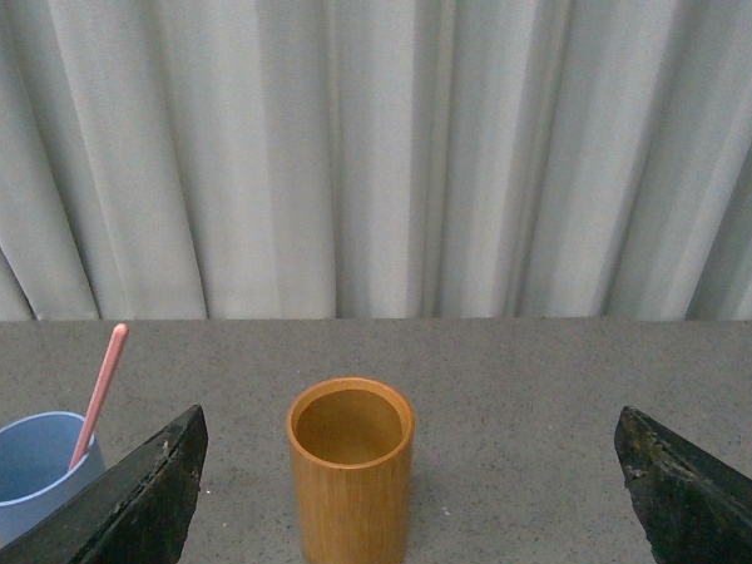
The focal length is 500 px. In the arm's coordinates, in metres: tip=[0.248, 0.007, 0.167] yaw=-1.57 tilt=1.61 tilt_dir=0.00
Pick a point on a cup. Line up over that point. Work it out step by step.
Cup: at (21, 473)
Spot straight below the gripper: below the picture
Offset right in the picture: about -0.253 m
Offset up in the picture: about 0.174 m
Picture right, in the arm's axes = (cos(yaw), sin(yaw)) = (cos(-1.57), sin(-1.57)) = (0.001, -1.000)
Picture up, in the arm's axes = (-sin(yaw), cos(yaw)) = (1.000, 0.001)
Move = offset right * picture right + offset up * picture up = -0.253 * (0.001, -1.000) + 0.174 * (1.000, 0.001) = (0.174, 0.253) m
Goal = tip + move = (0.248, 0.007) + (0.174, 0.253) = (0.422, 0.260) m
Length of the move = sqrt(0.174^2 + 0.253^2) = 0.307 m
Lined up before the move (within 0.02 m)? 0.307 >= 0.02, so no
